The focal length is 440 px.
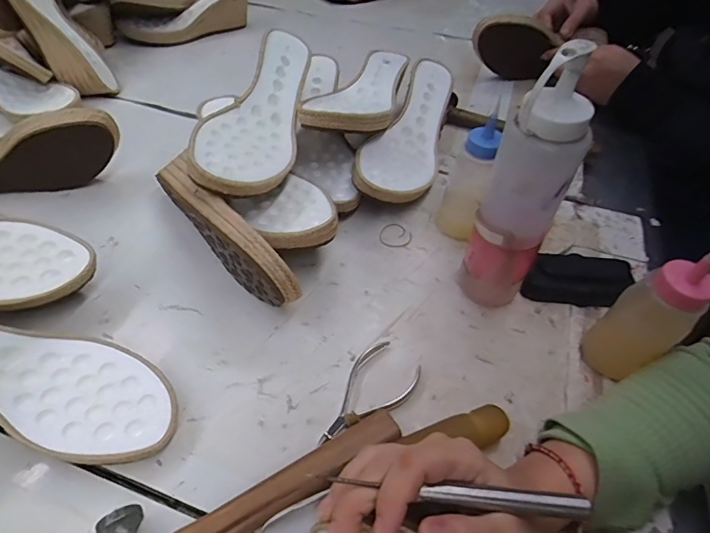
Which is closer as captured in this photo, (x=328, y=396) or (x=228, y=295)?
(x=328, y=396)

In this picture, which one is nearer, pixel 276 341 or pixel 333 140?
pixel 276 341

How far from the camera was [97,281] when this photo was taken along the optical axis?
1.424 feet

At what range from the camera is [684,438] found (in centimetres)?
28.8

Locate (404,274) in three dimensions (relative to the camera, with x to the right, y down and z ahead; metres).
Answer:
(0.051, 0.008, 0.452)

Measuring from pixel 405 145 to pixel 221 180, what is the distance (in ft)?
0.854

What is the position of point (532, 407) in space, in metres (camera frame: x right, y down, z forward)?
(0.143, 0.114, 0.360)

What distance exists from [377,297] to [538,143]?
202mm

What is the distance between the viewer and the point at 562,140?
29.3cm

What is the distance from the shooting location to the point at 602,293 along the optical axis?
417 mm

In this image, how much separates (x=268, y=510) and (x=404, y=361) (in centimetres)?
15.7

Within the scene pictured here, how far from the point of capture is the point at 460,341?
0.400 meters

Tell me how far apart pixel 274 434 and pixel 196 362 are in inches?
3.73

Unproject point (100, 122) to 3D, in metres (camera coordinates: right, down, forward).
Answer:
(-0.274, -0.155, 0.477)

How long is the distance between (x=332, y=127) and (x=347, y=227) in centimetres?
10.8

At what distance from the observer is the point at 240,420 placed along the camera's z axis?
0.346 m

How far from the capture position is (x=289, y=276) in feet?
1.201

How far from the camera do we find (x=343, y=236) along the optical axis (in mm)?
481

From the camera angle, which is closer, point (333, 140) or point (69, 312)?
point (69, 312)

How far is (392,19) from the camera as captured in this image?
0.900 m

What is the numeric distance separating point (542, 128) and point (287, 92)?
29.3cm

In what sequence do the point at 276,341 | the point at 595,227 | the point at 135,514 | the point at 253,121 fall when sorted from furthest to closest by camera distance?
the point at 595,227 > the point at 253,121 > the point at 276,341 > the point at 135,514

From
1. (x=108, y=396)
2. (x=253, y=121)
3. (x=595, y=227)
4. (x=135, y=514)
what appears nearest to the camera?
(x=135, y=514)
